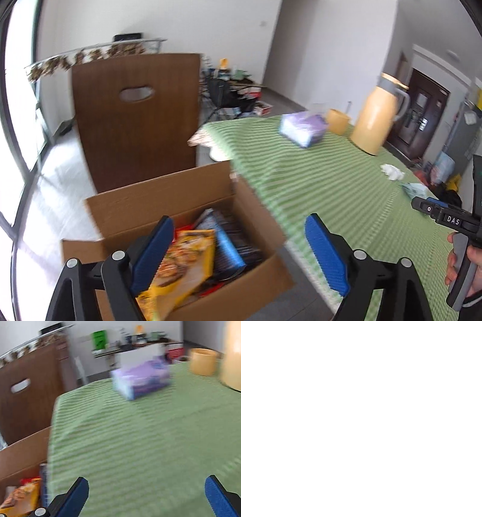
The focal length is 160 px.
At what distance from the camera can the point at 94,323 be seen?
6.542ft

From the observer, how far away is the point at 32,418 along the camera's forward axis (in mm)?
620

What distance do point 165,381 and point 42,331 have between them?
2101 mm

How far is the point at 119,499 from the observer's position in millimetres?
210

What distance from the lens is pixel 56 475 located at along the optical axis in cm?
26.6

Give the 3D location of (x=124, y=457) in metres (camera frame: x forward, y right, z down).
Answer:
(0.270, 0.006, 0.065)

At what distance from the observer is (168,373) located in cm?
41.8

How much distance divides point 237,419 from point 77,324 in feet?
7.547

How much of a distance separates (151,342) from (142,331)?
0.257 metres

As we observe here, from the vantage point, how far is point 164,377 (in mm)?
419

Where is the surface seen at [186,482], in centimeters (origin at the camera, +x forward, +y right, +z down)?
(20.9, 9.4, 9.2)

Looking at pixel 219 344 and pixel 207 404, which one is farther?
pixel 219 344

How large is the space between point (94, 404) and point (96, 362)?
2107 millimetres

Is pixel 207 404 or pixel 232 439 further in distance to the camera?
pixel 207 404

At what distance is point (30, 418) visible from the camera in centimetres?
61.8

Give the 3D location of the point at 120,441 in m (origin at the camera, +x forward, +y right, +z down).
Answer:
(0.303, -0.001, 0.041)

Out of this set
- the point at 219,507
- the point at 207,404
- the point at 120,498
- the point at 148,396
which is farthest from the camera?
the point at 148,396

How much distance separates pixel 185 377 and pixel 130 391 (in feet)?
0.669

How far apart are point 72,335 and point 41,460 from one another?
6.928ft

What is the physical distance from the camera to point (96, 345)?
2120mm

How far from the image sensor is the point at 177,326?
2.268 metres

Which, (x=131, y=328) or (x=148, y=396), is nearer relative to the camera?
(x=148, y=396)

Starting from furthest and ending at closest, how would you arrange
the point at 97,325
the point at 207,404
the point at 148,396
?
the point at 97,325
the point at 148,396
the point at 207,404
